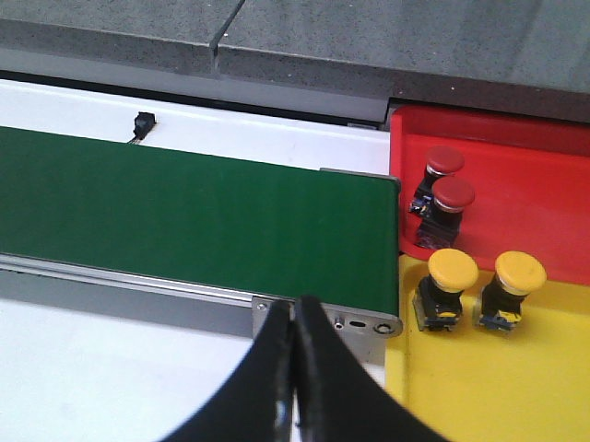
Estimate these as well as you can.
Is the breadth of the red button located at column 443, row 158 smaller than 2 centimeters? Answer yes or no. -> No
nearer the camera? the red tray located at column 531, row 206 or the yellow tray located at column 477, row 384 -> yellow tray
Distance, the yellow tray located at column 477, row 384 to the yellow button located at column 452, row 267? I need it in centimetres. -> 10.0
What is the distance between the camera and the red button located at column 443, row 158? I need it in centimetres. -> 45.2
